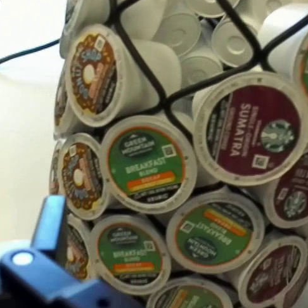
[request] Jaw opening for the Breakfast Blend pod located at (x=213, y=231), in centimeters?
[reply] The physical width of the Breakfast Blend pod located at (x=213, y=231) comes out to 4.9 cm.
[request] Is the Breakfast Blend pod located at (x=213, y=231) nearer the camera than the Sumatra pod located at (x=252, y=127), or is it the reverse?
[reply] The Breakfast Blend pod located at (x=213, y=231) and the Sumatra pod located at (x=252, y=127) differ in depth, and the closer of them is the Sumatra pod.
